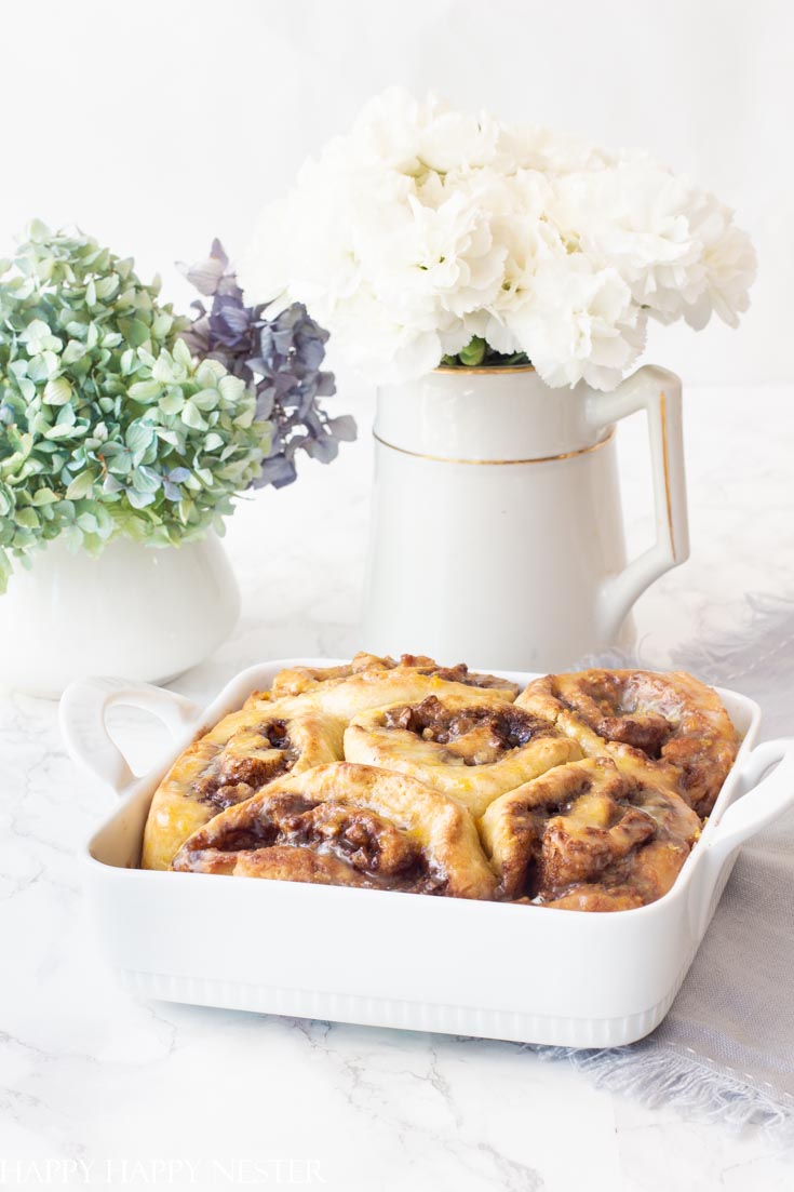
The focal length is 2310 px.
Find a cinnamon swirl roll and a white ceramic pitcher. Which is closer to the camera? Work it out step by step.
Cinnamon swirl roll: at (347, 835), depth ≈ 78.3 cm
White ceramic pitcher: at (514, 517), depth ≈ 100.8 cm
Comparison: 78.3 < 100.8
Closer: cinnamon swirl roll
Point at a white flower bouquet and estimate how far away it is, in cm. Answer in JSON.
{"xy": [495, 246], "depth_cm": 94.2}
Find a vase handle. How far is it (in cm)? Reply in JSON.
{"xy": [665, 486], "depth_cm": 103.4}
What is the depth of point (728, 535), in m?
1.264
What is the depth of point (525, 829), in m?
0.782
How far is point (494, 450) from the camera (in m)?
0.998
